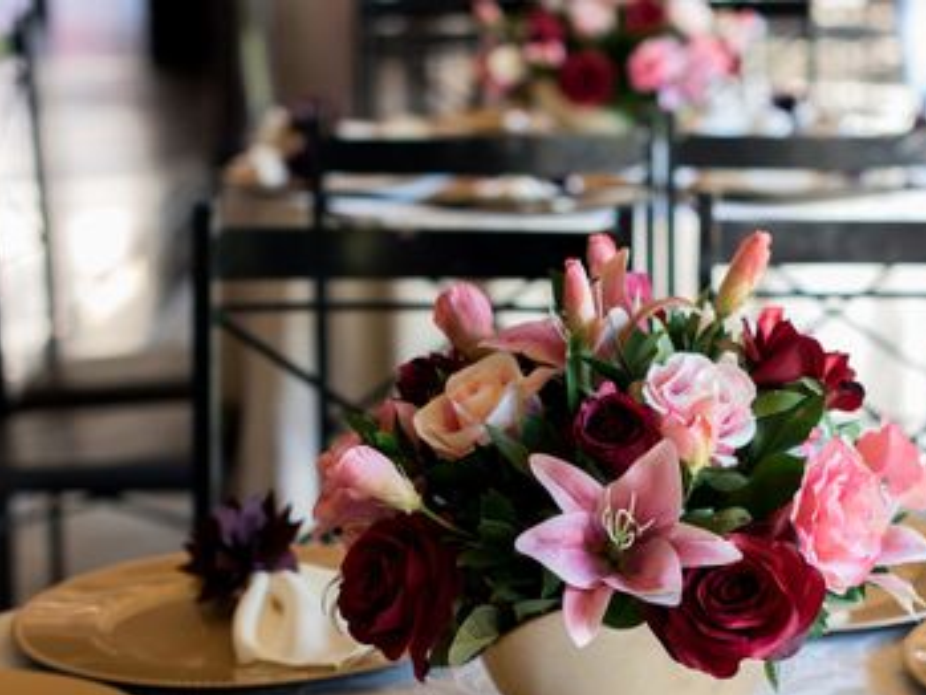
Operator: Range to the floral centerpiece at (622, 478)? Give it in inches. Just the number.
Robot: 75.0
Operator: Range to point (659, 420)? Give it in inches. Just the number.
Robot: 75.9
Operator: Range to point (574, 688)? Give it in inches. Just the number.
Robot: 80.3
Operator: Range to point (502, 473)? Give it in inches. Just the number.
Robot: 77.8
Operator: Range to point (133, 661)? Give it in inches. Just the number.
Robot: 90.0
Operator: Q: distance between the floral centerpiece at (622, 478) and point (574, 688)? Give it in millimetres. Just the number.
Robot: 178
